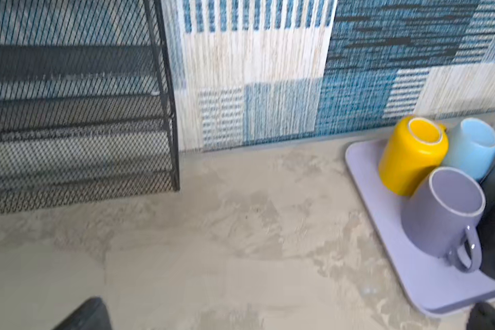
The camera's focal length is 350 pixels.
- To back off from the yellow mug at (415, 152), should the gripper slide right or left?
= left
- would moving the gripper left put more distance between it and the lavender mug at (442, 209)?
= Yes.
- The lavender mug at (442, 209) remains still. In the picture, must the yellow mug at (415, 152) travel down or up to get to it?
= down
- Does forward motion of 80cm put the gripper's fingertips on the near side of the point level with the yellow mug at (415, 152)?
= No.
